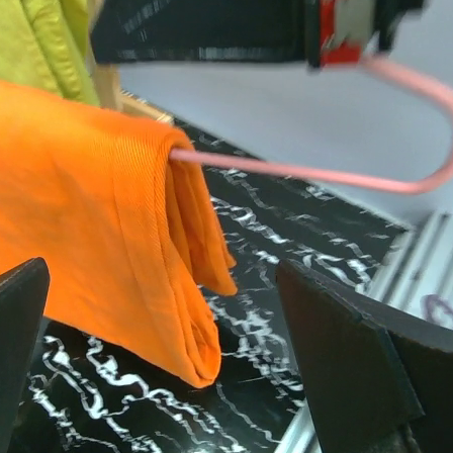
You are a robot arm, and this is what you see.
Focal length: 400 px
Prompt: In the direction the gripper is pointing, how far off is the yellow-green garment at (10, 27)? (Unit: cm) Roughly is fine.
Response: 31 centimetres

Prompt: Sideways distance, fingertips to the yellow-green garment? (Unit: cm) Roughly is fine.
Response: left 16 centimetres

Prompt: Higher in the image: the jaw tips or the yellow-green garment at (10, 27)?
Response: the yellow-green garment at (10, 27)

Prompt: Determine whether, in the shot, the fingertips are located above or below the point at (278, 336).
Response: above

